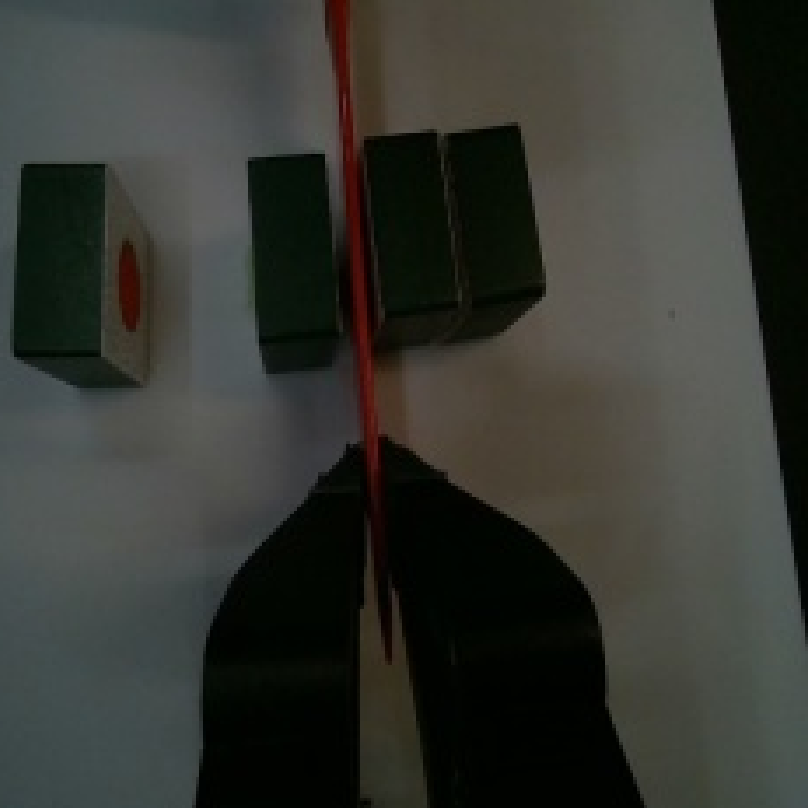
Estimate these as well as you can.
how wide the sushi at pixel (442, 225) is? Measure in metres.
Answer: ~0.016 m
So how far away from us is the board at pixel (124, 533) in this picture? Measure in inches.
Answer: ~5.4 in
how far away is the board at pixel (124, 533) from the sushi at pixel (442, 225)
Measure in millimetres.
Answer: ~97 mm
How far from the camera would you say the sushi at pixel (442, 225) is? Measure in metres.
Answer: ~0.120 m
